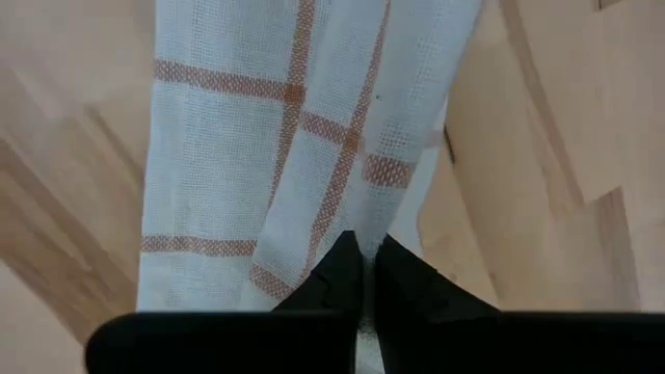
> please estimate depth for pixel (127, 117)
12.1cm
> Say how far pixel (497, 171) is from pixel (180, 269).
14.8cm
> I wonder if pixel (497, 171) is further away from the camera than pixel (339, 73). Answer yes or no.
Yes
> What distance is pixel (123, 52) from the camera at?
11.6cm
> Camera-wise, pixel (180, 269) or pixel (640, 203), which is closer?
Pixel (180, 269)
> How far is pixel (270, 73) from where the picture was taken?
12.8cm
